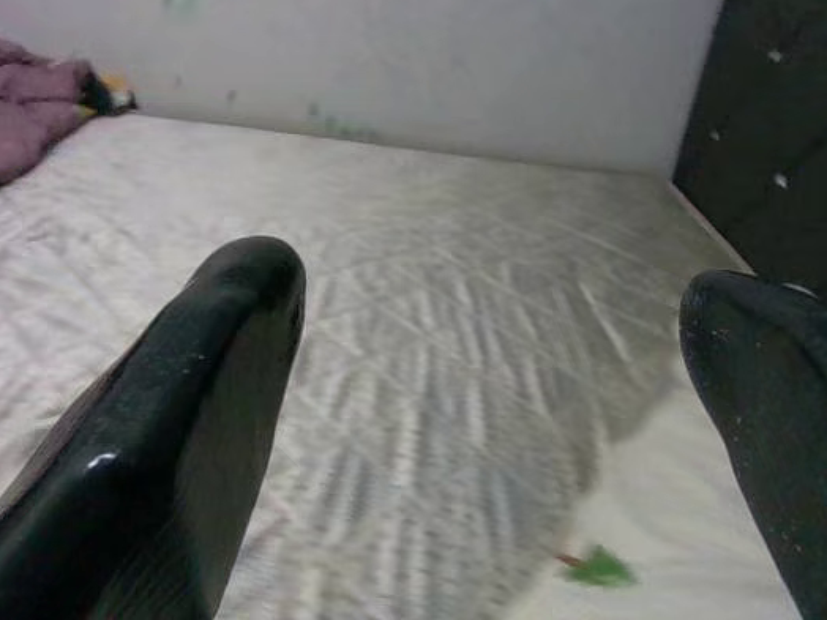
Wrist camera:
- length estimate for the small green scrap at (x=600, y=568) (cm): 4.2
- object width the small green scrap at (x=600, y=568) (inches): 1.0
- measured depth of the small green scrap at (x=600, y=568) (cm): 42.0
